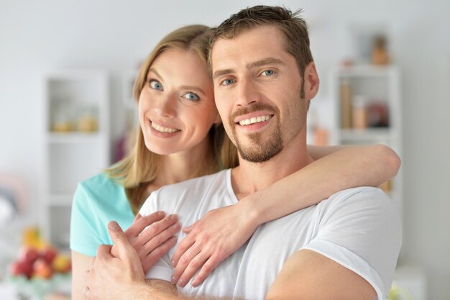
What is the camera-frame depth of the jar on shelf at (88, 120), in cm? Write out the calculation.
Opposite edges: (87, 106), (87, 132)
True span across the view ≈ 21.3 cm
Span in pixels = 132 - 106 = 26 px
Focal length ≈ 610 px
Distance = focal length * true span / span in pixels = 610 * 21.3 / 26 = 499.7 cm
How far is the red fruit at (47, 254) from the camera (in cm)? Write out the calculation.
Opposite edges: (53, 247), (44, 260)
True span across the view ≈ 8.1 cm
Span in pixels = sqrt((53 - 44)^2 + (260 - 247)^2) = 16 px
Distance = focal length * true span / span in pixels = 610 * 8.1 / 16 = 308.8 cm
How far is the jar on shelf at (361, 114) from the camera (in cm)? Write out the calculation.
Opposite edges: (360, 95), (360, 129)
True span across the view ≈ 27.3 cm
Span in pixels = 129 - 95 = 34 px
Distance = focal length * true span / span in pixels = 610 * 27.3 / 34 = 489.8 cm
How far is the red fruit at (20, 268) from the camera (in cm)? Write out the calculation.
Opposite edges: (10, 269), (32, 269)
True span across the view ≈ 11.6 cm
Span in pixels = 32 - 10 = 22 px
Distance = focal length * true span / span in pixels = 610 * 11.6 / 22 = 321.6 cm
